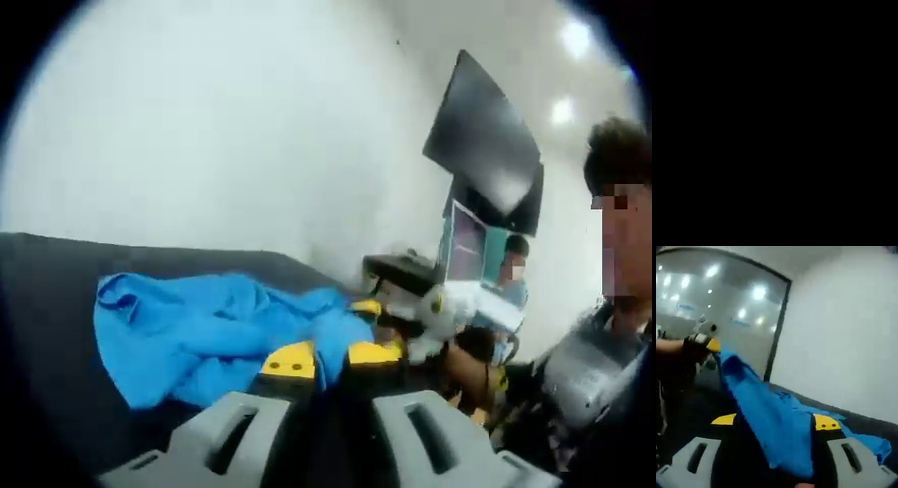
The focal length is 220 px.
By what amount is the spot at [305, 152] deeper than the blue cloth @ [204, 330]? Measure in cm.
55.0

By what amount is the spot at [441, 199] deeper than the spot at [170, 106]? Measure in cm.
185.4

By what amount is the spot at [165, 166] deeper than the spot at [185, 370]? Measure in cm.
26.4

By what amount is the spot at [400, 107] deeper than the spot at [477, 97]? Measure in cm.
73.9

